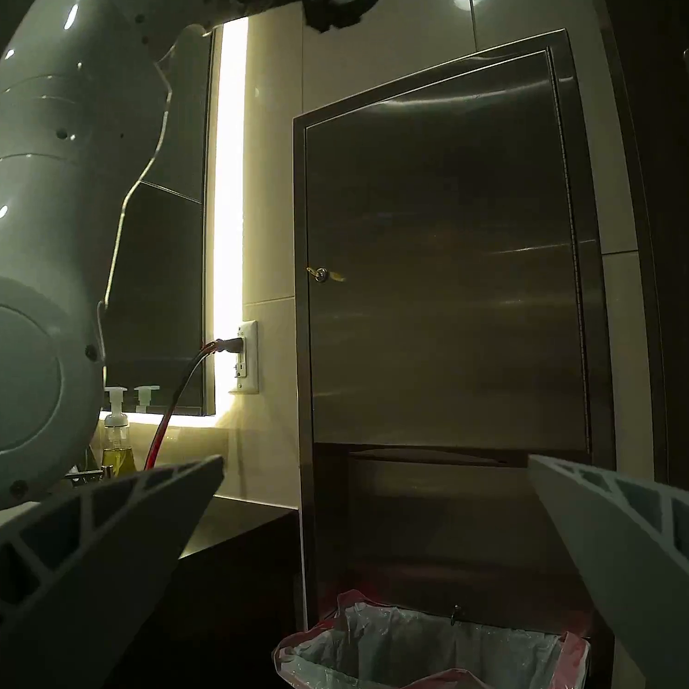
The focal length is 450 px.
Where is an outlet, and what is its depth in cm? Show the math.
Position in the image: (247, 381)
Edge pixels: (244, 322), (244, 393)
Apparent span = 393 - 322 = 71 px
Actual span: about 11.8 cm
Depth = focal length * actual span / apparent span = 450 * 11.8 / 71 = 74.8 cm
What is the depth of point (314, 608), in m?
0.647
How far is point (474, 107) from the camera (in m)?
0.570
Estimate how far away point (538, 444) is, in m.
0.516
